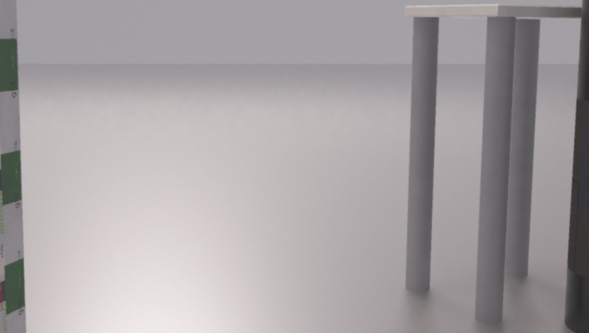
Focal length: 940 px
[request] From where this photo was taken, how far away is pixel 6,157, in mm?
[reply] Approximately 444 millimetres
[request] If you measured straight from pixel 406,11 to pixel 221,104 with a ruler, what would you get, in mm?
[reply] Approximately 1728 millimetres
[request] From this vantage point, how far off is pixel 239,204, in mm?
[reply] Approximately 1065 millimetres
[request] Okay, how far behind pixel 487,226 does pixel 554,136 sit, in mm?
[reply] Approximately 1143 millimetres
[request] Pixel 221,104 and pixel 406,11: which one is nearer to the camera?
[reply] Pixel 406,11
